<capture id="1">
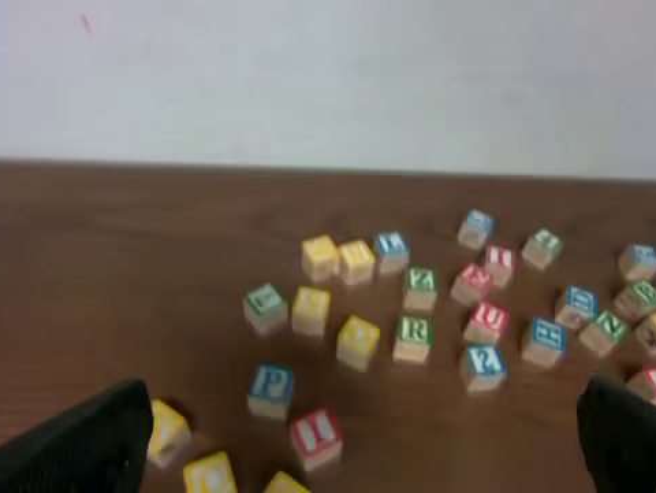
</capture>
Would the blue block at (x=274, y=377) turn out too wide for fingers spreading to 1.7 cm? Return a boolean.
true
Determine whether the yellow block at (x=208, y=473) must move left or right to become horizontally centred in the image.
right
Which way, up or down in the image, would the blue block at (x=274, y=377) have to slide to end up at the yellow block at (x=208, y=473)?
down
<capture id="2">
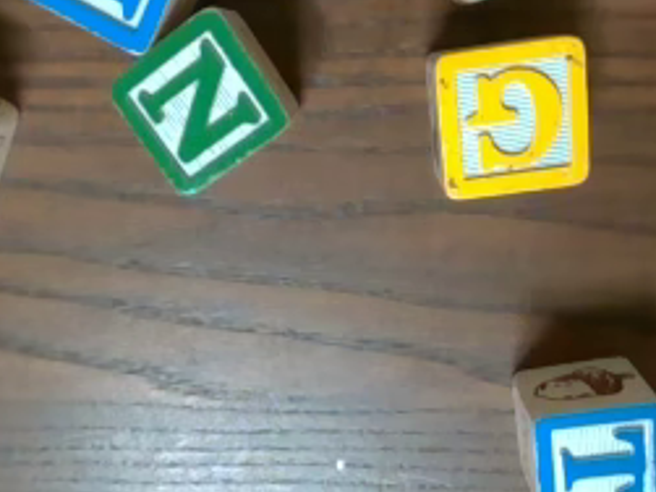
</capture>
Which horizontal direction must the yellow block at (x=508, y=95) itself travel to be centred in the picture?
left
